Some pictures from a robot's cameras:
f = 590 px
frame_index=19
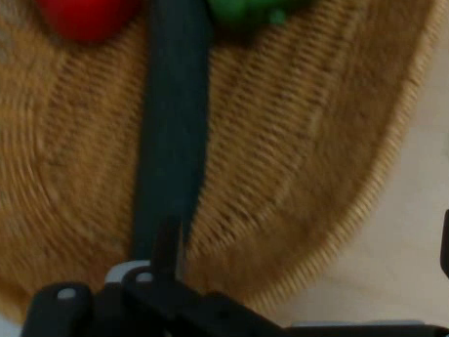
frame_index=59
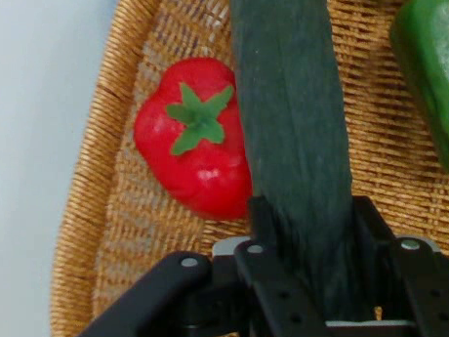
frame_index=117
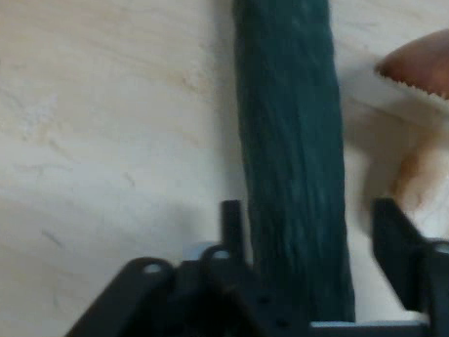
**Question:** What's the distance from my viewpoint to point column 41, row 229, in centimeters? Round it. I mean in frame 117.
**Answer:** 22 cm

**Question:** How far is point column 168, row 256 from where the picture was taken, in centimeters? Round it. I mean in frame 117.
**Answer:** 23 cm

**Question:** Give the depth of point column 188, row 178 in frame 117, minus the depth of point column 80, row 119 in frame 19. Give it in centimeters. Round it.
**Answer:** -13 cm

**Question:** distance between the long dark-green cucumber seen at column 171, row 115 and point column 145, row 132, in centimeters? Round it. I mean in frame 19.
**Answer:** 2 cm

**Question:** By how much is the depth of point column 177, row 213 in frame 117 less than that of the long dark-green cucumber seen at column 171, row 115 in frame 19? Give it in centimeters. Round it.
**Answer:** 7 cm

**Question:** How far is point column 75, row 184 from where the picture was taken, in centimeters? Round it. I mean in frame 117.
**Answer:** 23 cm

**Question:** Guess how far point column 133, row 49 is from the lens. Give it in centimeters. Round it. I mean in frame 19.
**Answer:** 37 cm

